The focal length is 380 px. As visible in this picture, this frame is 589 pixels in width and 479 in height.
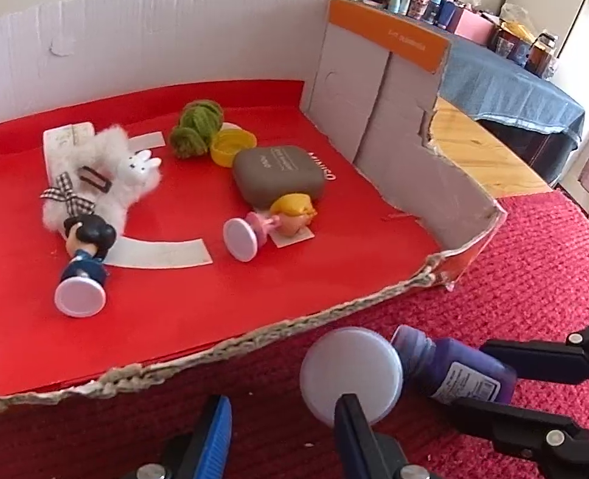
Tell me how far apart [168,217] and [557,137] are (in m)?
1.73

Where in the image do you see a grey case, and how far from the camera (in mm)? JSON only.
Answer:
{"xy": [284, 173], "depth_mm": 207}

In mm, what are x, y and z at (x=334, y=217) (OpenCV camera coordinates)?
(23, -13, 213)

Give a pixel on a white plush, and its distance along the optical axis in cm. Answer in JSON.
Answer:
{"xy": [116, 168], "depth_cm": 17.2}

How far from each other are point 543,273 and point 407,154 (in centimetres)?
14.0

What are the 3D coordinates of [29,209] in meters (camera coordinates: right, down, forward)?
(-0.155, -0.026, 0.181)

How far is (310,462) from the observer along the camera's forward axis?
0.392 feet

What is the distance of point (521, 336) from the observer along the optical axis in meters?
0.19

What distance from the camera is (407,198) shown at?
9.03 inches

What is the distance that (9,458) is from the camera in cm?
9.1

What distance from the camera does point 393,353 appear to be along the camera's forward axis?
124 mm

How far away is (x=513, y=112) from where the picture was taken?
39.76 inches

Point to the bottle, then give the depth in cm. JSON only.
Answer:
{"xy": [457, 368], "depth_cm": 12.7}

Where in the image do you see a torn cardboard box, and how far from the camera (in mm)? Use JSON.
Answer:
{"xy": [403, 70], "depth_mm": 213}

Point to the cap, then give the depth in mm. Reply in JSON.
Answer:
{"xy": [352, 375], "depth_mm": 122}

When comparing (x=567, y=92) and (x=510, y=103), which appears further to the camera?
(x=567, y=92)

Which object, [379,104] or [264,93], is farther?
[264,93]

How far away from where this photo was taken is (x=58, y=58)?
0.20 metres

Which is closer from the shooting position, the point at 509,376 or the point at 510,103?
the point at 509,376

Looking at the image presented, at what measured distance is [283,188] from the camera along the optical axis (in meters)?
0.20

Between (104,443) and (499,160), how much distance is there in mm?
453

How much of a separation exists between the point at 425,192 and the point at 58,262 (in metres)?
0.21
